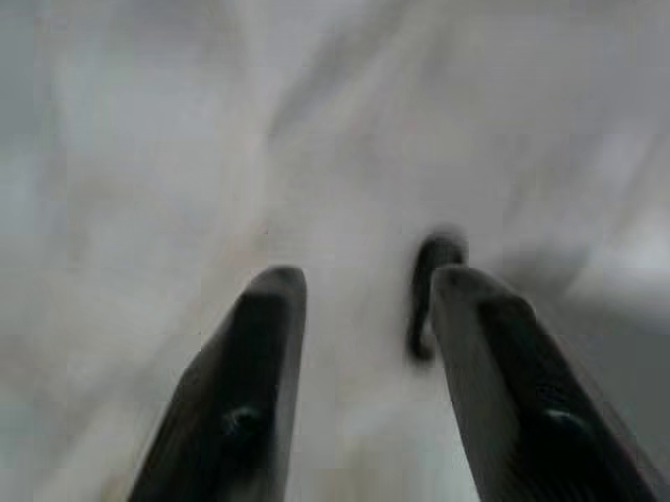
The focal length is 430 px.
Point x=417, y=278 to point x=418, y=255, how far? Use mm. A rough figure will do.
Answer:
40 millimetres
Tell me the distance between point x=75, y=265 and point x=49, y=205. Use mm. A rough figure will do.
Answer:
144 millimetres
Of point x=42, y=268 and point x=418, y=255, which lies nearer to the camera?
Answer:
point x=418, y=255
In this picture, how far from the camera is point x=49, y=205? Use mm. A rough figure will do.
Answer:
911 millimetres
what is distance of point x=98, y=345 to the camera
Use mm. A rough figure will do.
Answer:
901 millimetres
